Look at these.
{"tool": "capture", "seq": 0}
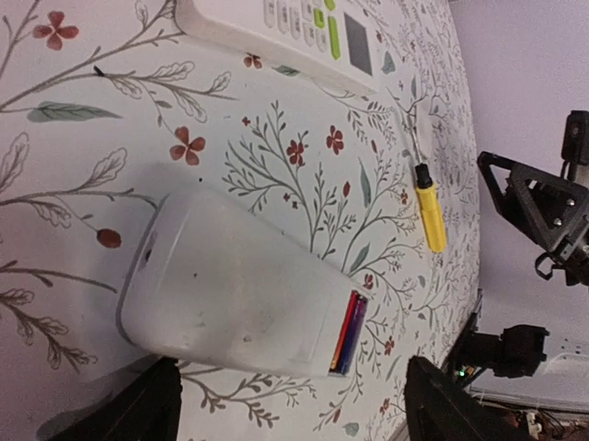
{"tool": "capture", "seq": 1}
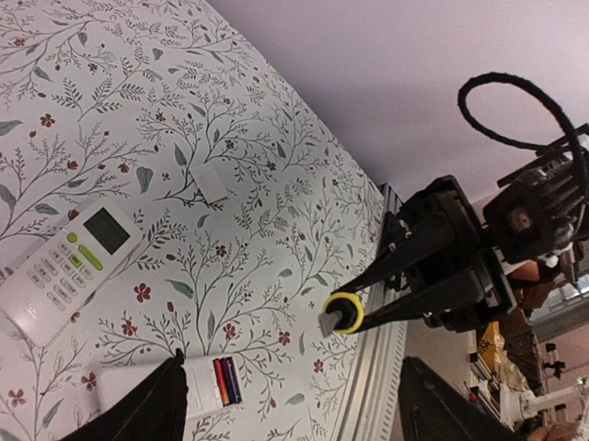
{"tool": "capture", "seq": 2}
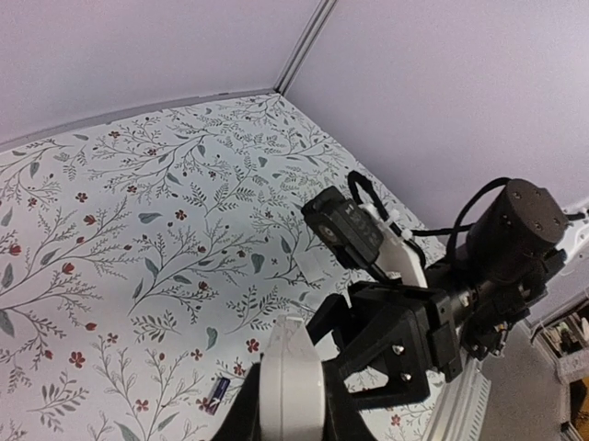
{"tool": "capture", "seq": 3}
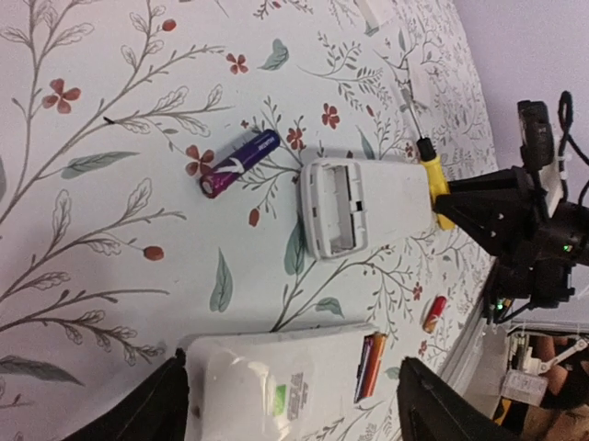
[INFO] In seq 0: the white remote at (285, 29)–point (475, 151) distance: 591 mm
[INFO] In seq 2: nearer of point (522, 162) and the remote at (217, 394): the remote at (217, 394)
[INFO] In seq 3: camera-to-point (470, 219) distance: 265 mm
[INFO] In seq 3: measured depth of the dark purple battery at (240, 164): 127 mm
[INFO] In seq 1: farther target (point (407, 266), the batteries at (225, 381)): the batteries at (225, 381)
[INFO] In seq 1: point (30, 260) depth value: 178 mm
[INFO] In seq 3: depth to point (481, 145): 462 mm
